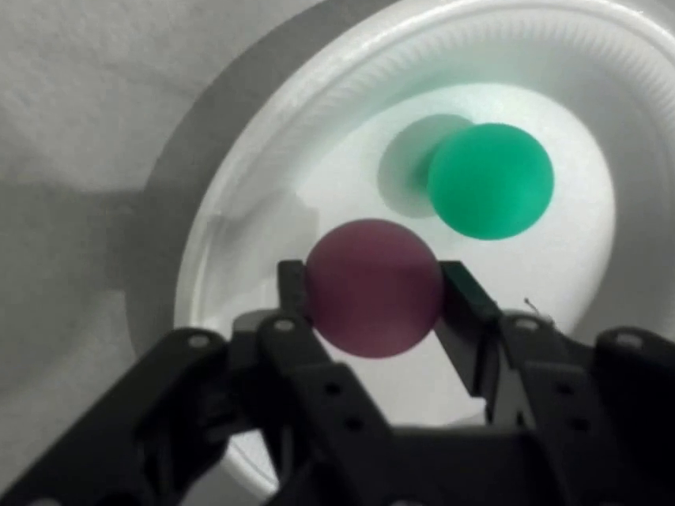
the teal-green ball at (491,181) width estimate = 39 millimeters
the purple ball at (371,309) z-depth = 147 millimeters
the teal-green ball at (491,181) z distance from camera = 180 millimeters
